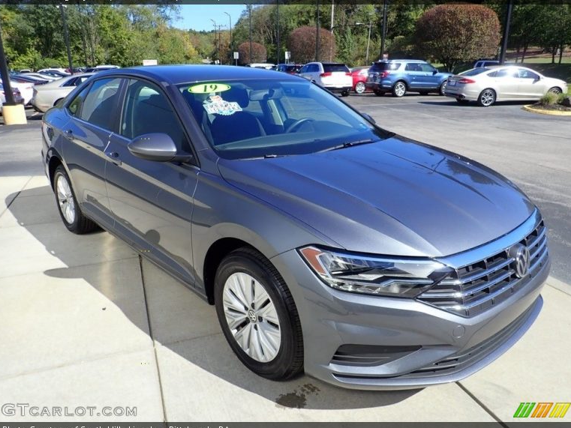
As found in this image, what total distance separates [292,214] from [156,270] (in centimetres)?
210

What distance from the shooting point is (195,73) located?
357 cm

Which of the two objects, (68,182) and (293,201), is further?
(68,182)

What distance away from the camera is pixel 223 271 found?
2.65 metres

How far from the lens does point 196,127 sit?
298 centimetres

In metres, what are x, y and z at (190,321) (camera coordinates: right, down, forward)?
(-0.65, 0.74, 3.28)

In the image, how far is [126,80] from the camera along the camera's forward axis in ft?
12.4

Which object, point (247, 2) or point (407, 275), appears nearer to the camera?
point (407, 275)

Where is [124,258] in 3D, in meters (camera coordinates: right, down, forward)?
(-1.43, 0.40, 4.24)

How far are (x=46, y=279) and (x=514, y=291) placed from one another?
3.44 m

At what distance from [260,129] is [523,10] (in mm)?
53063

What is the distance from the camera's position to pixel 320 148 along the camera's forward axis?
3137mm

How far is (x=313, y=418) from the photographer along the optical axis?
240 cm

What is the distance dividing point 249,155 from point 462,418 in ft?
6.06

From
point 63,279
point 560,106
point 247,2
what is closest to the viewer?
point 63,279

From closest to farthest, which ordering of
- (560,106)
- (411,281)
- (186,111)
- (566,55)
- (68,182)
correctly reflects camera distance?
(411,281)
(186,111)
(68,182)
(560,106)
(566,55)

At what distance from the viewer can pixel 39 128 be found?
13.5m

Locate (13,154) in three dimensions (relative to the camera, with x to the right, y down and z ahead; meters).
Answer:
(-5.32, -1.16, 9.36)

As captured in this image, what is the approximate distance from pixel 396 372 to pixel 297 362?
496 mm

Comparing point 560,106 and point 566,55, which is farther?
point 566,55

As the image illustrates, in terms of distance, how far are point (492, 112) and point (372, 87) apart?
841 centimetres

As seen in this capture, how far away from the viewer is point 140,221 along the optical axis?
339cm

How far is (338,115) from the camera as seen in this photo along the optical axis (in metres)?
3.80
